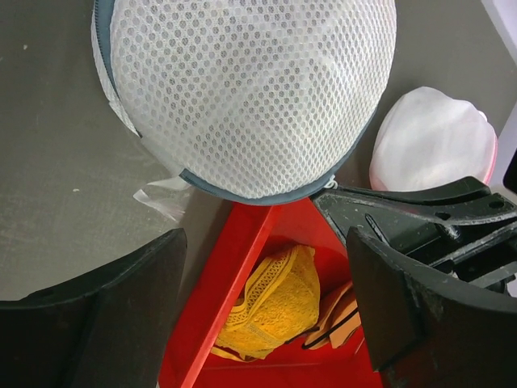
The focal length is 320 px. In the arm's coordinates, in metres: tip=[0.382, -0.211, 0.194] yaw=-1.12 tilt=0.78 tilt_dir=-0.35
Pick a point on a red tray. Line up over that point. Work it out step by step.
Red tray: pixel (257, 230)
Where the gripper would land: (155, 161)
Offset right in the picture ≈ 0.059 m
Offset up in the picture ≈ -0.055 m
Picture right, in the arm's axes = (cos(yaw), sin(yaw)) = (cos(-1.12), sin(-1.12)) = (0.436, -0.900)
Picture up, in the arm's axes = (-sin(yaw), cos(yaw)) = (0.900, 0.436)
Move = offset right * picture right + offset up * picture up = 0.059 * (0.436, -0.900) + (-0.055) * (0.900, 0.436) = (-0.024, -0.077) m
New position = tip + move = (0.382, -0.211) + (-0.024, -0.077) = (0.358, -0.288) m
Length of the move = sqrt((-0.024)^2 + (-0.077)^2) = 0.081 m
Already lined up (within 0.02 m)? 0.081 >= 0.02, so no
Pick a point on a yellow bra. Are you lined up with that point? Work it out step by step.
Yellow bra: pixel (279, 306)
Where the gripper would land: (155, 161)
Offset right in the picture ≈ 0.097 m
Offset up in the picture ≈ -0.168 m
Picture right, in the arm's axes = (cos(yaw), sin(yaw)) = (cos(-1.12), sin(-1.12)) = (0.436, -0.900)
Picture up, in the arm's axes = (-sin(yaw), cos(yaw)) = (0.900, 0.436)
Move = offset right * picture right + offset up * picture up = 0.097 * (0.436, -0.900) + (-0.168) * (0.900, 0.436) = (-0.109, -0.161) m
New position = tip + move = (0.382, -0.211) + (-0.109, -0.161) = (0.273, -0.372) m
Length of the move = sqrt((-0.109)^2 + (-0.161)^2) = 0.194 m
Lined up (within 0.02 m)? 0.194 >= 0.02, so no
